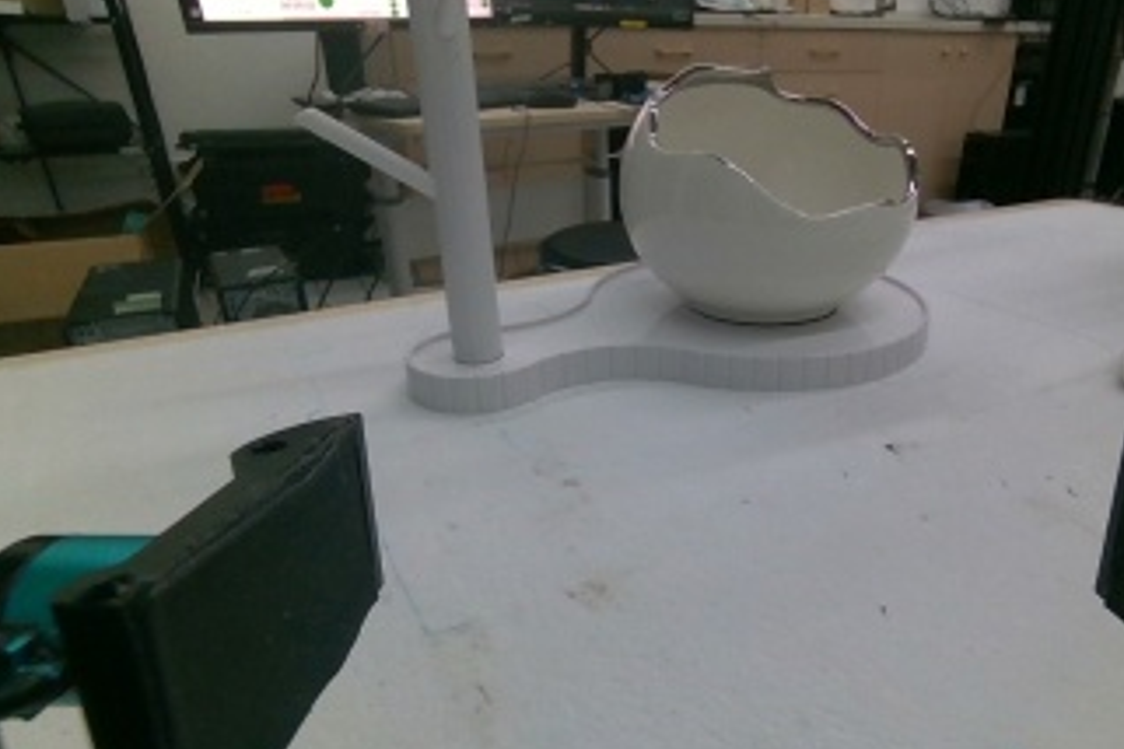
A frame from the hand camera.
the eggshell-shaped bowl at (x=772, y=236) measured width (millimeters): 124
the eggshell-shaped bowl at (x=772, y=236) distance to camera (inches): 11.9
